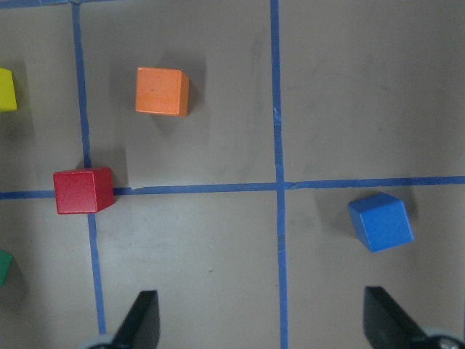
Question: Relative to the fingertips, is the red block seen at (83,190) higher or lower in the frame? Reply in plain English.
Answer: The red block seen at (83,190) is higher in the frame.

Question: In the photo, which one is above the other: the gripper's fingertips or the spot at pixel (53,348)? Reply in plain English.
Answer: In the photo, the gripper's fingertips are above the spot at pixel (53,348).

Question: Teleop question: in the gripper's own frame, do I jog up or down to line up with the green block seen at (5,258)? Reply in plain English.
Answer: In the gripper's own frame, the vertical direction toward the green block seen at (5,258) is down.

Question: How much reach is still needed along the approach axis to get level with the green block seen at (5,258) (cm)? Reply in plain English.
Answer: The forward distance from the fingertips along the tool axis to the green block seen at (5,258) is 27.3 cm.

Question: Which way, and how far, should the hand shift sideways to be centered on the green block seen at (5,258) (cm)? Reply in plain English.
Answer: Measured left/right from the fingertips, the green block seen at (5,258) sits 31.3 cm left.

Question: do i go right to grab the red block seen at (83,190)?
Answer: no

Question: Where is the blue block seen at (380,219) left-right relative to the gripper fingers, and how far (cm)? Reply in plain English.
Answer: In the left-right direction, the blue block seen at (380,219) is displaced from the claw by 14.9 cm right.

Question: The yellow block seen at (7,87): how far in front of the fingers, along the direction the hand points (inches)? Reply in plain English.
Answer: Looking down the gripper's axis, the fingertips are behind the yellow block seen at (7,87) by 10.5 in.

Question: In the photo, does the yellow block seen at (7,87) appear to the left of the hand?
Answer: yes

